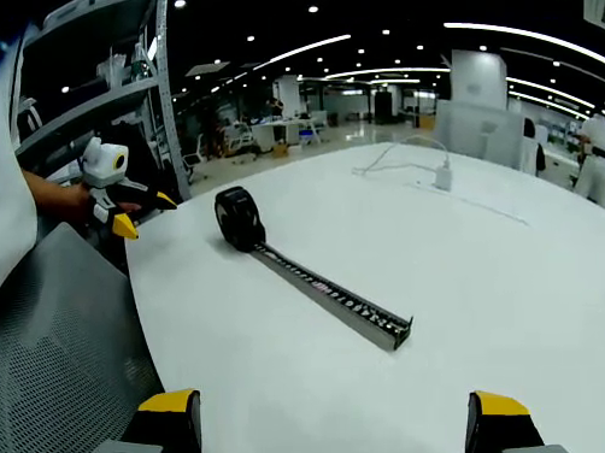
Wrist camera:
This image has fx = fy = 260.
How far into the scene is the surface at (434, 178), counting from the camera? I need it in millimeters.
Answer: About 511 mm.
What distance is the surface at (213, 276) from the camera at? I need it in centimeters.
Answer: About 30.2 cm.
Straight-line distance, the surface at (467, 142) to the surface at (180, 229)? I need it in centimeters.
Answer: About 117.8 cm.
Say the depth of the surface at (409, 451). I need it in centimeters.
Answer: About 10.2 cm.
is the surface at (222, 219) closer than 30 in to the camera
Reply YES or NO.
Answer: YES.
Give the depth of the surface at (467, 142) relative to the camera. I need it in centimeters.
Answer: About 96.5 cm.
